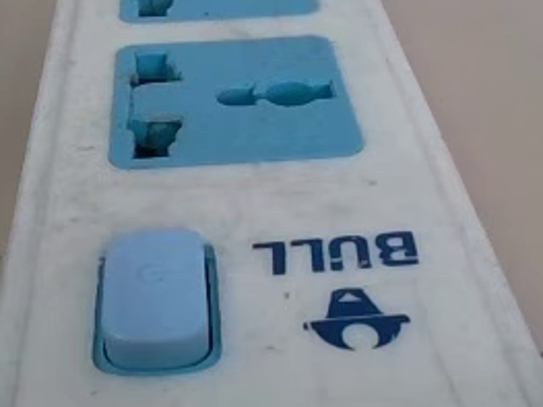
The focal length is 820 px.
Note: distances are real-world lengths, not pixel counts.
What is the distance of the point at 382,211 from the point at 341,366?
0.077ft

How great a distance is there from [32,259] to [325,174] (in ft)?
0.118

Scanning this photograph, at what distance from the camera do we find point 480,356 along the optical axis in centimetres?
7.8

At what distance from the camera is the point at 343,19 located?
0.133 metres

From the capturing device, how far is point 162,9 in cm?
13.9

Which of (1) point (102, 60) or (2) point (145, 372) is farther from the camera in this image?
(1) point (102, 60)

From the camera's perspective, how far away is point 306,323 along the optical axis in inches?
3.17

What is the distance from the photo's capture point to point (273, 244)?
0.089 m

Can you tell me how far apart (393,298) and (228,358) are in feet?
0.060

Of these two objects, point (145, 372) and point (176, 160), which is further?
point (176, 160)

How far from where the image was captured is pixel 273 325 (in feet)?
0.263

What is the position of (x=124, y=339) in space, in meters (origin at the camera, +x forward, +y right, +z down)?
(0.074, -0.014, 0.013)

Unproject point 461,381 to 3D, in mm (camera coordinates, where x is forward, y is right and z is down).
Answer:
(76, 17, 16)

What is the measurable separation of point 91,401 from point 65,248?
2.2 cm

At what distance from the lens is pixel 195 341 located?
7.5 cm

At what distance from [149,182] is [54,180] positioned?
1.2 cm

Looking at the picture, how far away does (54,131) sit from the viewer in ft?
0.351

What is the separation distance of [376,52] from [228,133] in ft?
0.102

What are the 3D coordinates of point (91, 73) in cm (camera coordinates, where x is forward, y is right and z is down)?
(11.9, -2.6, -1.9)

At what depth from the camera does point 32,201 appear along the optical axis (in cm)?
9.5
